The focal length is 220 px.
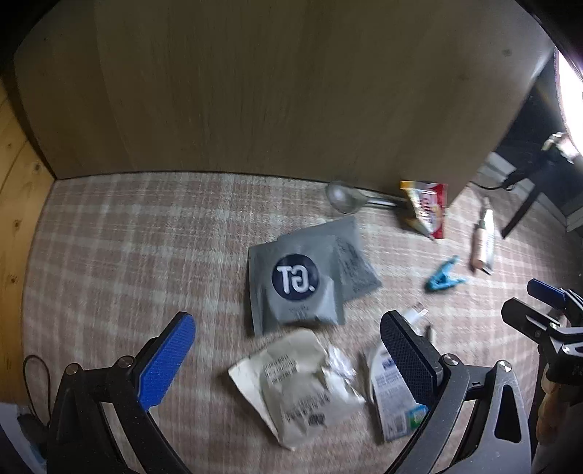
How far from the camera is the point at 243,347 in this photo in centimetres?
12.3

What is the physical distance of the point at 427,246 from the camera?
6.40 inches

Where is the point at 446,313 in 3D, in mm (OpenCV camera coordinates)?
(128, 55, 144)

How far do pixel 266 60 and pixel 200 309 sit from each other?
143 mm

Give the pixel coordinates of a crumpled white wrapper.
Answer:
[295, 387]

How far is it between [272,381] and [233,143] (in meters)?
0.148

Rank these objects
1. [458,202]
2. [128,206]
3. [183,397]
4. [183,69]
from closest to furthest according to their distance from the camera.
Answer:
[183,69] → [183,397] → [128,206] → [458,202]

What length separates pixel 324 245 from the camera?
145mm

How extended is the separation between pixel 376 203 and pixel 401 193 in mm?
26

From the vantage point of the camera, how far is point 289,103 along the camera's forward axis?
10.2cm

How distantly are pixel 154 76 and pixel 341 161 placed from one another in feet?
0.419

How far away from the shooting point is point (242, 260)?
0.141 metres

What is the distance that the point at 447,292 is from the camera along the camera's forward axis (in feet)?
0.493

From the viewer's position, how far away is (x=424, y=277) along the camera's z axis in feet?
0.500

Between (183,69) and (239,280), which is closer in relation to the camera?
(183,69)

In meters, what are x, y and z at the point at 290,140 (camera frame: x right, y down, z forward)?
(0.001, -0.064, 0.127)

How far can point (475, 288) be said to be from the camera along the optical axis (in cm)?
15.5
